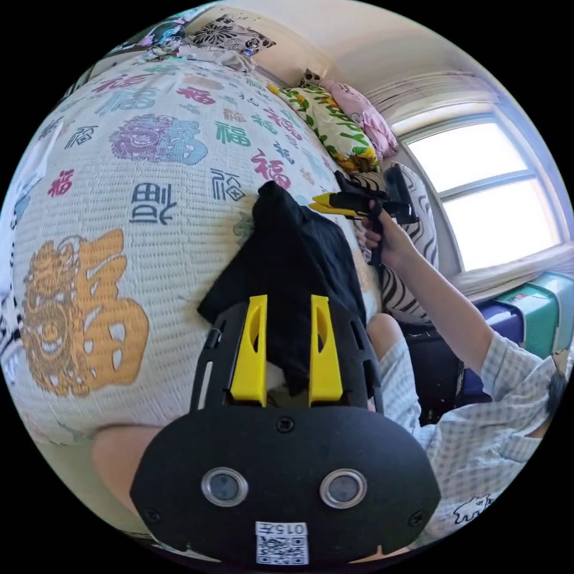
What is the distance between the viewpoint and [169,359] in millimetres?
165

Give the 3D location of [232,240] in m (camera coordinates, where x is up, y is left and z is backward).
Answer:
(0.090, 0.096, -0.265)

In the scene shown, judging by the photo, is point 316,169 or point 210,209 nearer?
point 210,209

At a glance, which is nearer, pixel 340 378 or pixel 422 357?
pixel 340 378

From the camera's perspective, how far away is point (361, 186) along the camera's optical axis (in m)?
0.91

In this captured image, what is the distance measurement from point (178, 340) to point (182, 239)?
0.460 feet

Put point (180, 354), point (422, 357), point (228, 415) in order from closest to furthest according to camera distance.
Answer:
point (228, 415), point (180, 354), point (422, 357)

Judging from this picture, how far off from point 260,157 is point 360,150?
100.0cm

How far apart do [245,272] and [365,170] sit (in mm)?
1493

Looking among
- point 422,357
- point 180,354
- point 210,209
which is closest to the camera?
point 180,354

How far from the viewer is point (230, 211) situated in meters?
0.27

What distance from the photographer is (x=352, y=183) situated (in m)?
0.88

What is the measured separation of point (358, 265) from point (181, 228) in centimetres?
62.6

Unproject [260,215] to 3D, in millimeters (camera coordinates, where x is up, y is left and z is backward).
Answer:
(140, 51, -281)

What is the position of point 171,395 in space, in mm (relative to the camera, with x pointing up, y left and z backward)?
(-127, 145, -154)

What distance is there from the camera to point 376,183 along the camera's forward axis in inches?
40.78

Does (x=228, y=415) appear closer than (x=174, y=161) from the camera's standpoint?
Yes

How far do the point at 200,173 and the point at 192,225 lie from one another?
119 millimetres

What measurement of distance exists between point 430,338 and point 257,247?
2.908 feet

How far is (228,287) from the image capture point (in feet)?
0.77

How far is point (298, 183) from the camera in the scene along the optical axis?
18.04 inches

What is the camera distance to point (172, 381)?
0.16m

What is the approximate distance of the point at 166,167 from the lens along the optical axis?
7.47 inches
